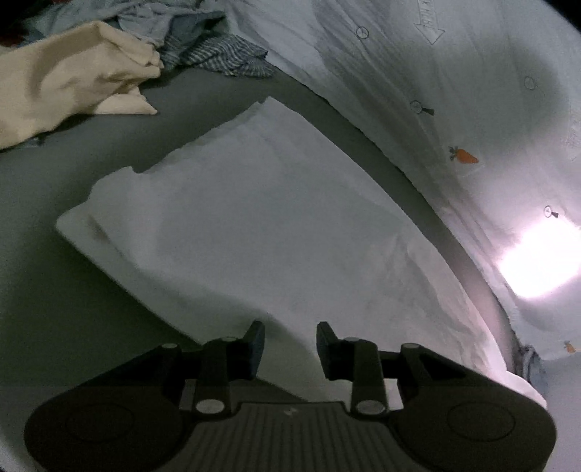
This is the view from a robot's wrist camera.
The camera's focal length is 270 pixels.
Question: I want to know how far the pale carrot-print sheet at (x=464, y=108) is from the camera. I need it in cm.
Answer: I'd say 38.4 centimeters.

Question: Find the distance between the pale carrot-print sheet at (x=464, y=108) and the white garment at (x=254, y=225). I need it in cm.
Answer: They're about 47.3 centimeters apart.

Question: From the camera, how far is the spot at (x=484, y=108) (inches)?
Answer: It's roughly 14.2 inches from the lens.

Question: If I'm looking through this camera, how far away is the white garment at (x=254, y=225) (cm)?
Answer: Roughly 23.8 centimeters.

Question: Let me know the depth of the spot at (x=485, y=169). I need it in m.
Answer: The spot at (x=485, y=169) sits about 0.439 meters away.

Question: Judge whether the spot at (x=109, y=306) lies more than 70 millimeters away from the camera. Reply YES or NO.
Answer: YES

